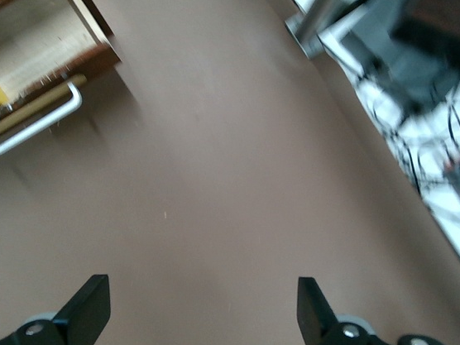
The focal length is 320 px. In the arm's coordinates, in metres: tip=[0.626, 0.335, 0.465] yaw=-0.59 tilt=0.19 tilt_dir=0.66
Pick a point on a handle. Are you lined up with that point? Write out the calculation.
Handle: at (72, 105)
Spot straight below the gripper: (206, 215)
Offset right in the picture ≈ -0.197 m
Offset up in the picture ≈ 0.176 m
Picture right, in the arm's axes = (cos(yaw), sin(yaw)) = (cos(-0.59), sin(-0.59)) = (0.831, -0.556)
Picture up, in the arm's axes = (-sin(yaw), cos(yaw)) = (0.556, 0.831)
Move = offset right × picture right + offset up × picture up = -0.197 × (0.831, -0.556) + 0.176 × (0.556, 0.831) = (-0.066, 0.256) m
New position = tip + move = (0.626, 0.335) + (-0.066, 0.256) = (0.560, 0.591) m
Distance to move = √((-0.066)² + 0.256²) = 0.264 m
Lined up (within 0.02 m)? 0.264 ≥ 0.02, so no
